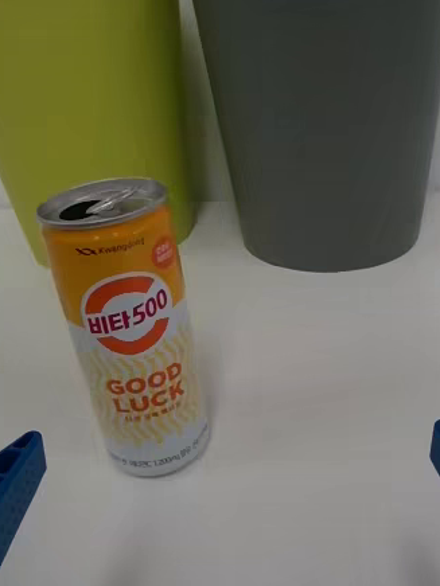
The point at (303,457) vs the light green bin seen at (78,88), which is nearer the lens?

point at (303,457)

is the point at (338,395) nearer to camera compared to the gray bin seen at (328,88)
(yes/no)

Yes.

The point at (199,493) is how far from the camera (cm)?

24.6

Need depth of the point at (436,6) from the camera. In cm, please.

33.1

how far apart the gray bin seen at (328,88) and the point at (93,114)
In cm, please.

17.6

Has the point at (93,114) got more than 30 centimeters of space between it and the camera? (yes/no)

Yes.

